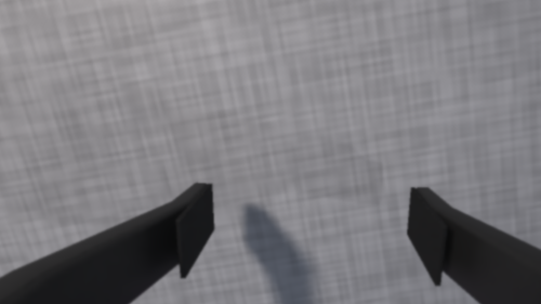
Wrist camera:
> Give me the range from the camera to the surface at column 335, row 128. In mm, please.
160 millimeters from the camera.
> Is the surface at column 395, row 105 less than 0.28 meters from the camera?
yes
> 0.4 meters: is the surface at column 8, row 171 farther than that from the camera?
no
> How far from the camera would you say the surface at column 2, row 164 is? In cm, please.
The camera is 17.6 centimeters from the surface at column 2, row 164.
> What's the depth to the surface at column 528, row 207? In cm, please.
The depth is 16.0 centimeters.
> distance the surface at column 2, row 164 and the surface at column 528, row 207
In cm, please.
Just about 24.2 centimeters.
